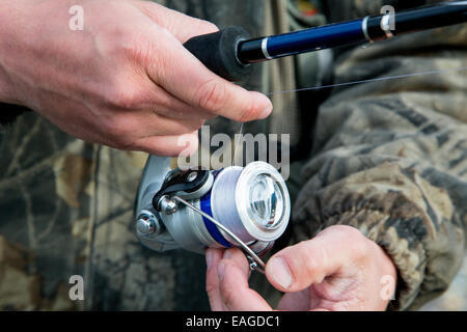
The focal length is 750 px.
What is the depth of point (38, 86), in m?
0.54
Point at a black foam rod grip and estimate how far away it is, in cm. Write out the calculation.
Pixel: (221, 52)
Opposite edges: (195, 36), (250, 70)
Apparent size = √((250 − 195)² + (70 − 36)²) = 65 px
True size ≈ 4.2 cm
Distance from the camera = focal length × true size ÷ apparent size = 750 × 4.2 ÷ 65 = 48.5 cm
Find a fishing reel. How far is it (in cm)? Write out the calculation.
Pixel: (212, 208)
Opposite edges: (135, 205), (289, 212)
Apparent size = √((289 − 135)² + (212 − 205)²) = 154 px
True size ≈ 10.6 cm
Distance from the camera = focal length × true size ÷ apparent size = 750 × 10.6 ÷ 154 = 51.6 cm
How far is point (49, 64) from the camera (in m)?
0.53
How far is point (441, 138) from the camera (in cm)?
67.5
